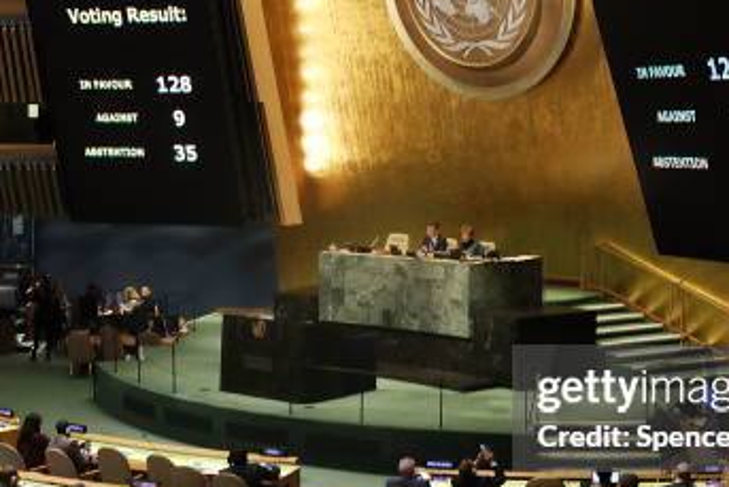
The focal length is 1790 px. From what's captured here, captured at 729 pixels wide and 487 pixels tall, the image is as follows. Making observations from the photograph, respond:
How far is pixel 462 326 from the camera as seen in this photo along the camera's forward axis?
21130 mm

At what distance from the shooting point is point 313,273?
26.1 m

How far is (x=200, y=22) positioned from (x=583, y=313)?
5957 millimetres

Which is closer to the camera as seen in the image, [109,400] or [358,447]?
[358,447]

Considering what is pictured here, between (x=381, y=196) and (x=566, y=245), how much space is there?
2965 mm

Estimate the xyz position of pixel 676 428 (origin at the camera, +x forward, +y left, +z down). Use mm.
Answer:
(18225, -3190, 1888)

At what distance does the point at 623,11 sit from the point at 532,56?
425 centimetres

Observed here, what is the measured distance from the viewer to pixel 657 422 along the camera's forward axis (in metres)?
18.4

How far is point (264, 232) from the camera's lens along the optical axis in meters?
29.9

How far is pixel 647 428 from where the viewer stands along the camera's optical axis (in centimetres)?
1843

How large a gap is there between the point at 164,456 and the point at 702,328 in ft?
26.0

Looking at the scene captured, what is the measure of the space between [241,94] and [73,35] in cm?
224

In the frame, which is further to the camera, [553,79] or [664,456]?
[553,79]

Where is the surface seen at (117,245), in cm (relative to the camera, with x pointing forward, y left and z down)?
(3110, 427, 4)

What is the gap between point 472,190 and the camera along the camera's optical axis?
24.1 m

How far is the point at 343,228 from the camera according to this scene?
25497mm

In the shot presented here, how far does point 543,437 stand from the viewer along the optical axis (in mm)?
18263

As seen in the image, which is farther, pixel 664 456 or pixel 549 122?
pixel 549 122

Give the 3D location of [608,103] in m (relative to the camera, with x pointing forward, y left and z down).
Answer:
(22.55, -3.08, -1.77)

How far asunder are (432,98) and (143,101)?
4.04 m

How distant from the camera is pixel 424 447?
1912cm
